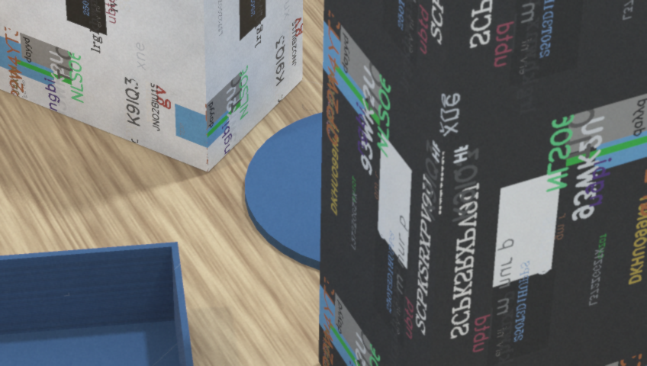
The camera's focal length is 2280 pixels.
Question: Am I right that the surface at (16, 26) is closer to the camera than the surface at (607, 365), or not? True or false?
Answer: false

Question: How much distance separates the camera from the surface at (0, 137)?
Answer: 82.7 cm

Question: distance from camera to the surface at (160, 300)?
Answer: 74.3 cm

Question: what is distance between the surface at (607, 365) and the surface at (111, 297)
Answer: 16.5 cm

